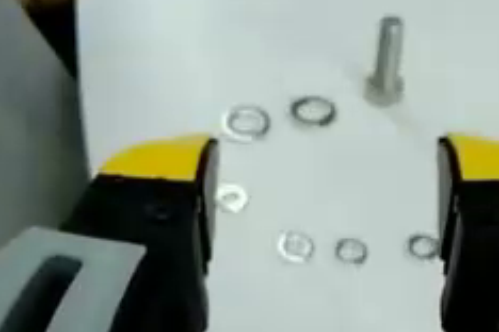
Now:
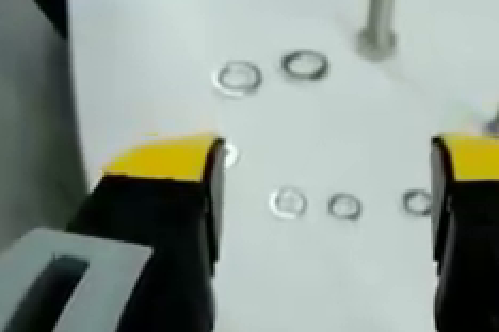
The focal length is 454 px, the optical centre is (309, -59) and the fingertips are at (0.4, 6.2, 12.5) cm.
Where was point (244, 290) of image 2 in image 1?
[248, 322]
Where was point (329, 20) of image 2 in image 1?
[337, 64]
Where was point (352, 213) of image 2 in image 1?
[358, 257]
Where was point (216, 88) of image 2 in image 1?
[225, 132]
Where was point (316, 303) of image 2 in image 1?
out of view
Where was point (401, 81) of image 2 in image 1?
[407, 127]
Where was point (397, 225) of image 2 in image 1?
[402, 268]
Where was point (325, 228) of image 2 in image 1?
[331, 271]
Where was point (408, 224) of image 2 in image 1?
[412, 267]
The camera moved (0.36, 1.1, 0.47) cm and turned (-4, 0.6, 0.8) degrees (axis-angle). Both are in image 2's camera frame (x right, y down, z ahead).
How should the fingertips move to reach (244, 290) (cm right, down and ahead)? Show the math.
Match in image 1: (248, 322)
Lens distortion: too large to triangulate
Depth ≈ 15.7 cm
Right of the camera ≈ -2.9 cm
Down from the camera ≈ 15.6 cm
Offset = (right, down, depth) - fingertips = (-2.9, 15.6, 15.7) - (0.4, 6.2, 12.5) = (-3.3, 9.4, 3.2) cm
Would closing now pinch that exact spot? no
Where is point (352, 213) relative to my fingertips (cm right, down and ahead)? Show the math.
Match in image 1: (358, 257)
Lens distortion: too large to triangulate
Depth ≈ 20.1 cm
Right of the camera ≈ 2.2 cm
Down from the camera ≈ 13.9 cm
Offset = (right, down, depth) - fingertips = (2.2, 13.9, 20.1) - (0.4, 6.2, 12.5) = (1.8, 7.7, 7.6) cm
Would closing now pinch that exact spot? no
